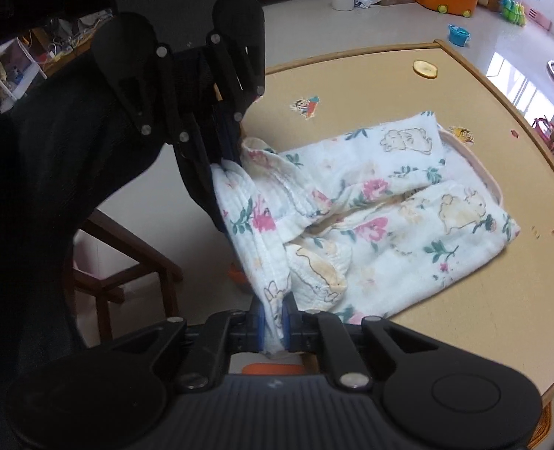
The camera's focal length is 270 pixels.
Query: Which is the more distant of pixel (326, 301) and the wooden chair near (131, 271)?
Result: wooden chair near (131, 271)
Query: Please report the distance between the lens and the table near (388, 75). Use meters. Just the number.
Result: 0.314
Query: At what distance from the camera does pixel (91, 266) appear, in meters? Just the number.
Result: 0.817
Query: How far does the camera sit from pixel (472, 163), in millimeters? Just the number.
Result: 226
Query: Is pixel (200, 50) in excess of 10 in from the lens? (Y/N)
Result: N
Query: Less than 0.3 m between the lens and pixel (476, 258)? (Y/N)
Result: Y
